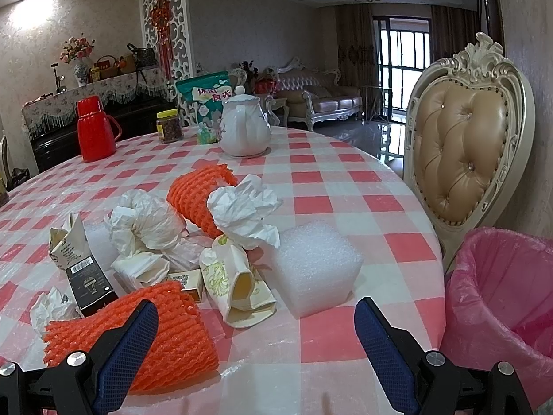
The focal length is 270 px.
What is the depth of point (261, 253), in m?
0.248
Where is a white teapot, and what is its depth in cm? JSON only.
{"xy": [246, 131], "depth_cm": 57.5}
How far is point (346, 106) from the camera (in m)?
4.323
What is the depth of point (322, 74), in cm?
475.3
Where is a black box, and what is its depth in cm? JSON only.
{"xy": [94, 293], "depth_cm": 21.7}
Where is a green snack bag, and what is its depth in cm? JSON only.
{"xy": [206, 91], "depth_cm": 73.4}
